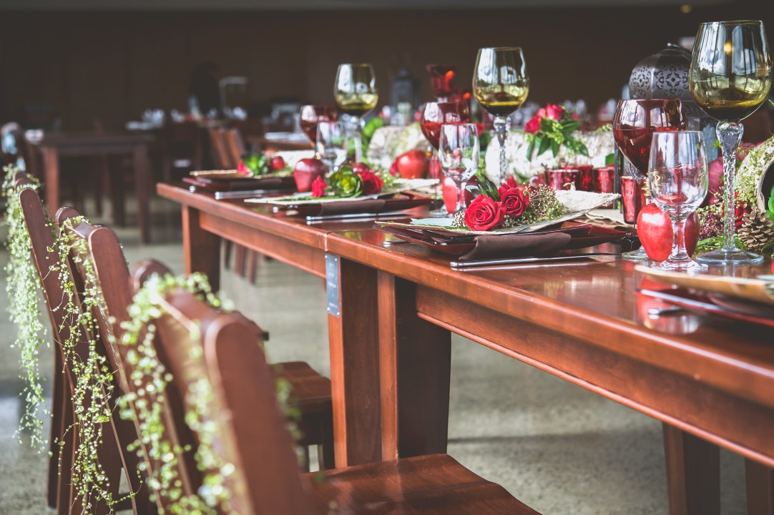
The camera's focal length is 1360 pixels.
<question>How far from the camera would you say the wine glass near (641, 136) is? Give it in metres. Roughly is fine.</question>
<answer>The wine glass near (641, 136) sits about 1.6 meters away.</answer>
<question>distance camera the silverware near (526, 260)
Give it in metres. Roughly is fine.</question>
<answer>About 1.6 meters from the camera.</answer>
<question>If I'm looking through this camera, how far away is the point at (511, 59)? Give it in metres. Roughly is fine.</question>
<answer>2.1 meters, roughly.</answer>
